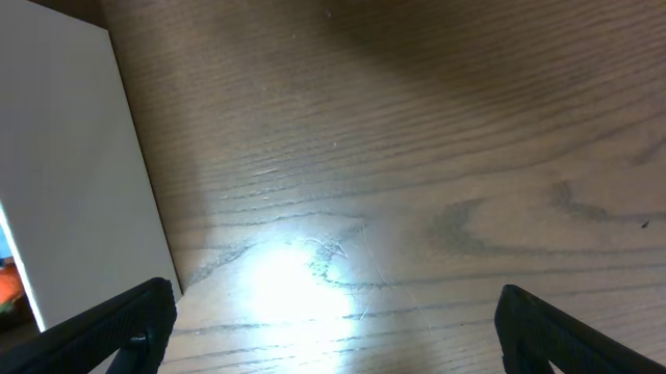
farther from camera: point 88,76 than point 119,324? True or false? true
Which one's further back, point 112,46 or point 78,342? point 112,46
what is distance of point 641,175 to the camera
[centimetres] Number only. 21.7
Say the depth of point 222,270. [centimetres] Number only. 24.0
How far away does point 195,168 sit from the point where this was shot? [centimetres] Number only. 22.6
